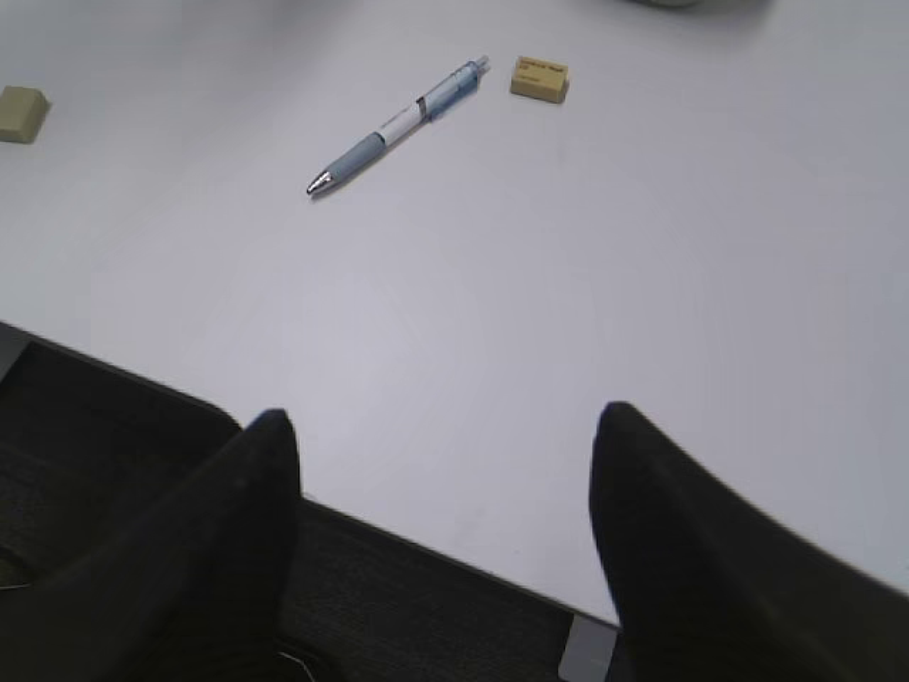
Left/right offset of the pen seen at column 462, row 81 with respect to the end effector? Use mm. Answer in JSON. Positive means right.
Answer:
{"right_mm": 14}
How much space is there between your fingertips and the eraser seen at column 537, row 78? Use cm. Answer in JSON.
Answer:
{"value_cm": 35.1}
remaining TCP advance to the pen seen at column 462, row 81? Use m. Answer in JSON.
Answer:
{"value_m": 0.345}
